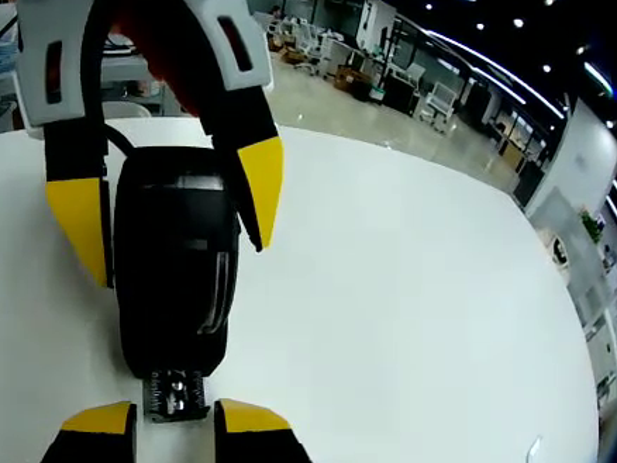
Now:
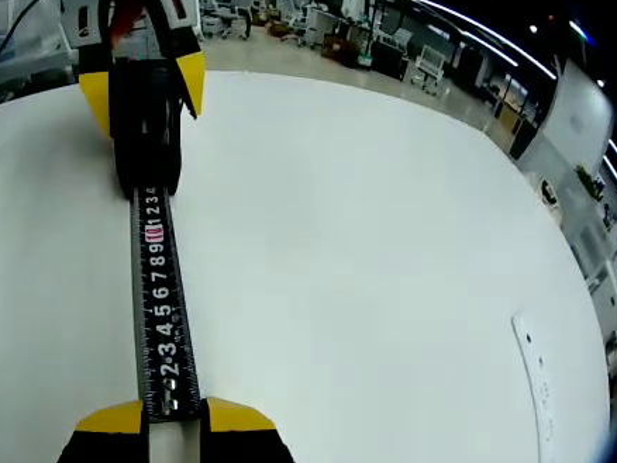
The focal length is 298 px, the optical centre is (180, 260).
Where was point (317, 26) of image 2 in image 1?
[332, 55]
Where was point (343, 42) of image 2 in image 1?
[356, 75]
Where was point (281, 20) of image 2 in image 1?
[295, 47]
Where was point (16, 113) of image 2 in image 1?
out of view
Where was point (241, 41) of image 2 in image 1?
hidden
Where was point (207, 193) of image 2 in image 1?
[253, 365]
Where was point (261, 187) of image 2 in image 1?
[321, 350]
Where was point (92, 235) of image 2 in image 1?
hidden
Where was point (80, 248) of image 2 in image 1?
hidden
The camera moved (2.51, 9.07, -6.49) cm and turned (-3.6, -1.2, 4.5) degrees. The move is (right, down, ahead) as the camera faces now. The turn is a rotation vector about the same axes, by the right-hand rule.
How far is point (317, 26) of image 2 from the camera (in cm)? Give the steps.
Same point in image 1: (332, 55)
Lens distortion: too large to triangulate
Estimated depth ≈ 306.3 cm
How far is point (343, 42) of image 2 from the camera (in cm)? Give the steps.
Same point in image 1: (356, 75)
Lens distortion: too large to triangulate
Estimated depth ≈ 281.4 cm
